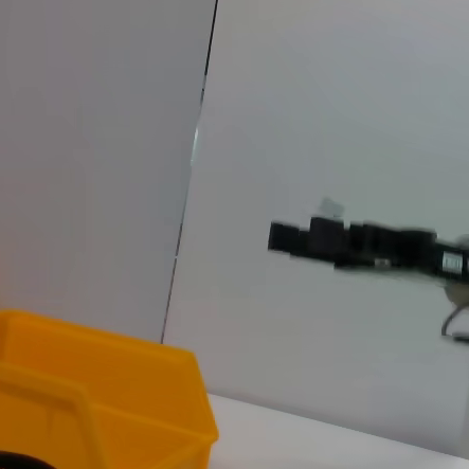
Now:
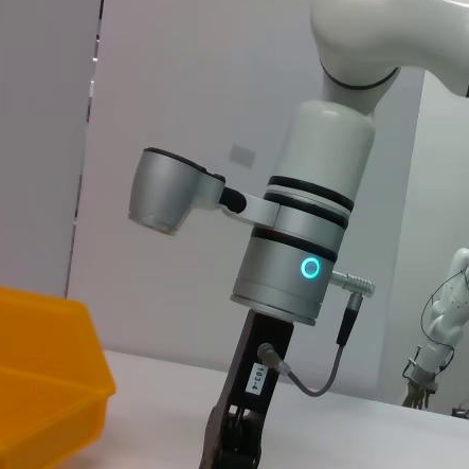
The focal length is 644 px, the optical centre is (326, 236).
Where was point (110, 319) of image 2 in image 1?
[202, 360]
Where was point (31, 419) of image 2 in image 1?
[140, 461]
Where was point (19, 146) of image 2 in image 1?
[131, 198]
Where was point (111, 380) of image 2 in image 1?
[215, 427]
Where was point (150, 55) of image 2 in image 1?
[250, 113]
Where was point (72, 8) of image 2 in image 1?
[182, 71]
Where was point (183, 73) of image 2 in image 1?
[280, 130]
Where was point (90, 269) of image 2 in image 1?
[186, 312]
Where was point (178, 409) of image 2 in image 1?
[269, 455]
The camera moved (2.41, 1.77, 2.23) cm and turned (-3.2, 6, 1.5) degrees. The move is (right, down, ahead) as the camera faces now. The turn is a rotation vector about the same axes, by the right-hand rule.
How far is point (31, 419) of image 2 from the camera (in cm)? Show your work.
Same point in image 1: (140, 461)
Lens distortion: small
Corrected for the turn = (140, 461) rotated by (3.2, -6, -1.5) degrees = (74, 434)
Shift in x = 74 − 31 = 43 px
Pixels from centre = 74 − 326 = -252 px
Depth = (focal length × move right − pixels from centre × move ahead) / shift = (644 × 2.41 − (-252) × 2.23) / 43 = (1552.04 − (-561.96)) / 43 = 2114 / 43 = 49.2 cm
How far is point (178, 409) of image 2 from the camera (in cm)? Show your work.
Same point in image 1: (269, 455)
Lens distortion: small
Corrected for the turn = (269, 455) rotated by (3.2, -6, -1.5) degrees = (207, 421)
Shift in x = 207 − 178 = 29 px
Pixels from centre = 207 − 326 = -119 px
Depth = (focal length × move right − pixels from centre × move ahead) / shift = (644 × 2.41 − (-119) × 2.23) / 29 = (1552.04 − (-265.37)) / 29 = 1817.41 / 29 = 62.7 cm
